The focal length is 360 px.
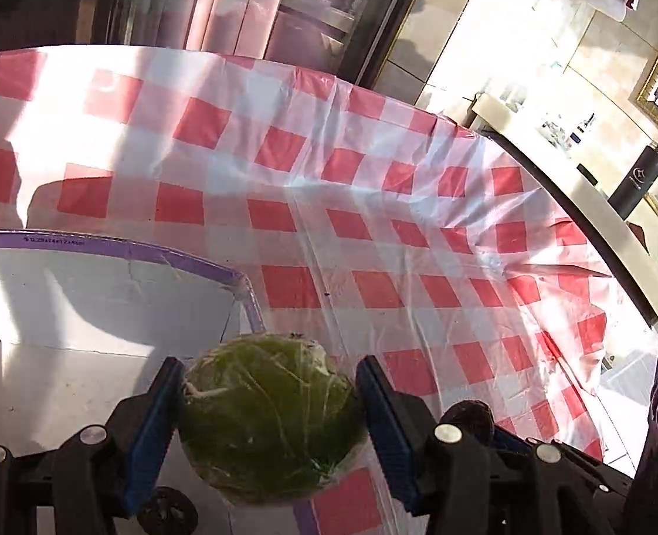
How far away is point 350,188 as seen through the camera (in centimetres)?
55.2

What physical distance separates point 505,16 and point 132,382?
0.836 metres

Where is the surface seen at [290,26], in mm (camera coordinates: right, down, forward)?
(-58, -474, 597)

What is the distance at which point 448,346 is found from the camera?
16.72 inches

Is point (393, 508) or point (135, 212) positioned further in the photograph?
point (135, 212)

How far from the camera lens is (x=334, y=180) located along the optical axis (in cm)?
53.2

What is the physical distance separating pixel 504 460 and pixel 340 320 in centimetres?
30.4

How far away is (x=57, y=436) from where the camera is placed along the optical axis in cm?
18.3

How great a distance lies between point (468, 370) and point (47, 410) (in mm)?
439

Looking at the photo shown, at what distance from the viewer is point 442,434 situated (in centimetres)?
7.9

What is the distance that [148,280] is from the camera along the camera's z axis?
20.5 centimetres

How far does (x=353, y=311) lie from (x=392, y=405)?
30.3 centimetres

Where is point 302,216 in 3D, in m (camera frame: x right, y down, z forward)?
(-0.033, -0.066, 0.470)

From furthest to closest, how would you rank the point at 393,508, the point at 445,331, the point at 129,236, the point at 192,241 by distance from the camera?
the point at 445,331
the point at 192,241
the point at 129,236
the point at 393,508

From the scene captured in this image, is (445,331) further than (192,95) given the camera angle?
Yes

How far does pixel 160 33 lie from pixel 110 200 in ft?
1.209

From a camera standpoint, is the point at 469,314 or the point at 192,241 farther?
the point at 469,314

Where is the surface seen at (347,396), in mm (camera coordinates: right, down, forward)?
(6, 39, 107)

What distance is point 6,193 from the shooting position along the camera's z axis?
0.246m

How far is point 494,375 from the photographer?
42.6cm

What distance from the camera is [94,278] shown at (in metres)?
0.193

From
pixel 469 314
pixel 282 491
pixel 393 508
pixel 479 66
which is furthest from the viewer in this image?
pixel 479 66

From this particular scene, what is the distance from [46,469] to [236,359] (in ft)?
0.204
